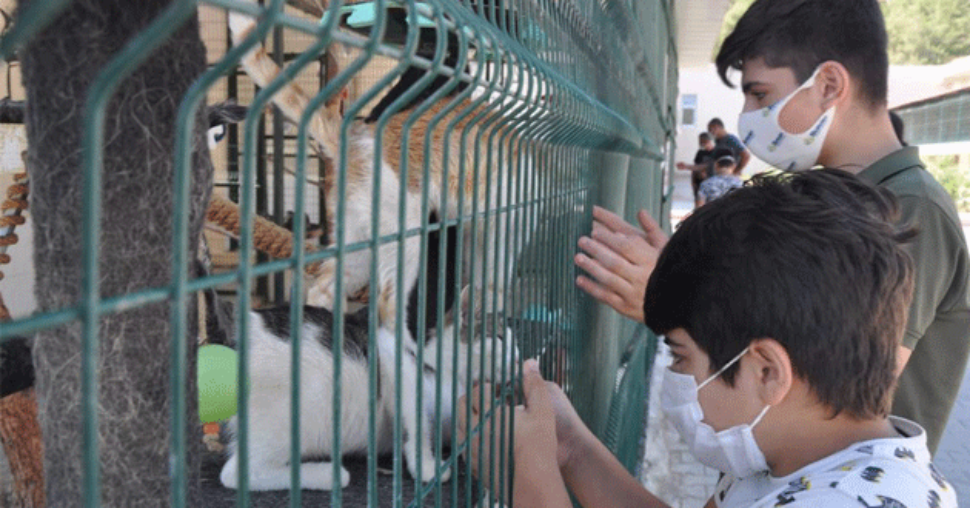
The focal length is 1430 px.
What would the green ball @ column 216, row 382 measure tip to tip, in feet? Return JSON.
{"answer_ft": 0.3}
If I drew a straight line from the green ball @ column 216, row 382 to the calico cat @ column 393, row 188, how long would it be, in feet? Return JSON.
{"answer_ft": 1.9}
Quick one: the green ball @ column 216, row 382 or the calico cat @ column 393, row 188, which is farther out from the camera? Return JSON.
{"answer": "calico cat"}
